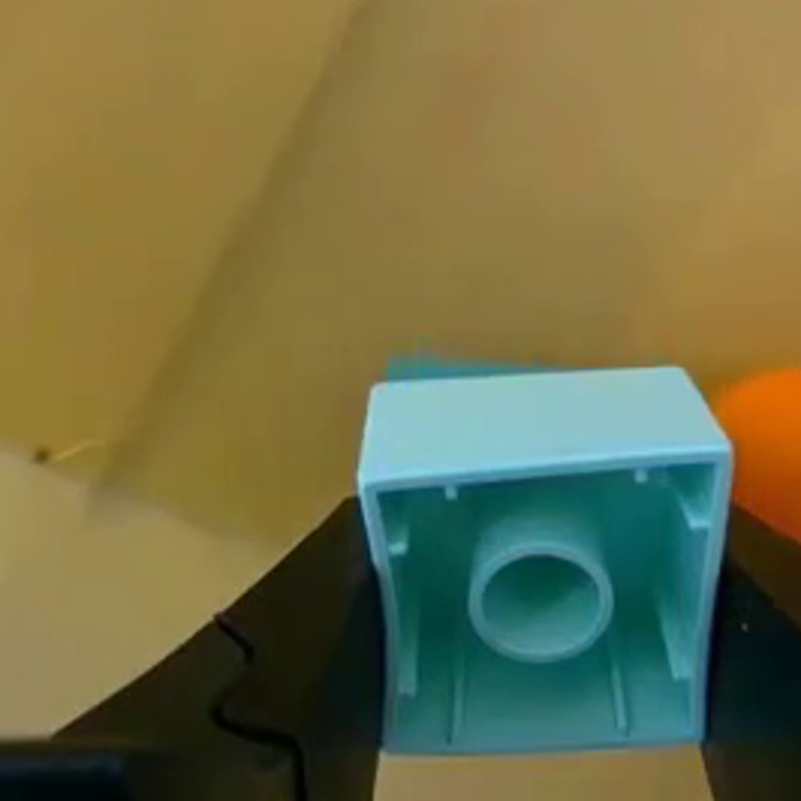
Q: After flipping this image so left swaps with right, is the small light blue block at (534, 504) on the right or left?
A: left
Q: Pulling the small light blue block at (534, 504) to centre it in the picture: is the leading edge its right or left side?
A: left
